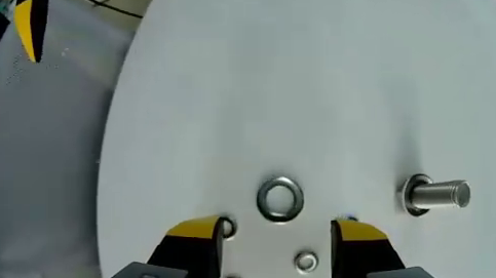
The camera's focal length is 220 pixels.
### How wide should I open the fingers to get around the small washer at (276, 216)? (in meters)
0.03m

